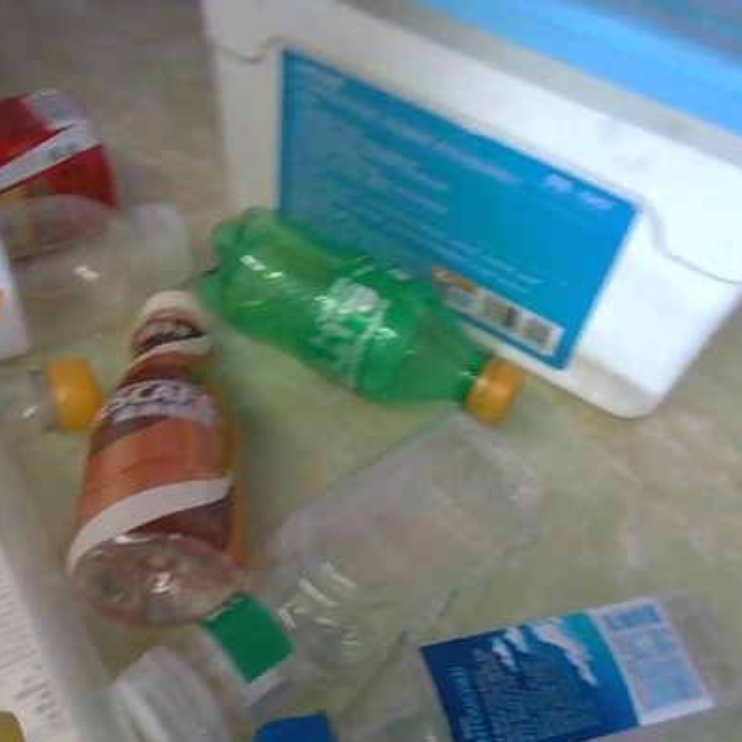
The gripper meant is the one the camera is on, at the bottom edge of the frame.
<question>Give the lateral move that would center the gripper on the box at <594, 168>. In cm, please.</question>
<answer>right: 9 centimeters</answer>
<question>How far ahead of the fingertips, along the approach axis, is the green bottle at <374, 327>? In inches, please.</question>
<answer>approx. 10 inches</answer>
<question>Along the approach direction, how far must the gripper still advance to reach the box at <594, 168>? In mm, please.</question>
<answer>approx. 244 millimeters</answer>
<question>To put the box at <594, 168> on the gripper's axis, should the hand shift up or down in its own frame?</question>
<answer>up</answer>
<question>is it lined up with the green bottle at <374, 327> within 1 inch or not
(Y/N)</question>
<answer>Y</answer>
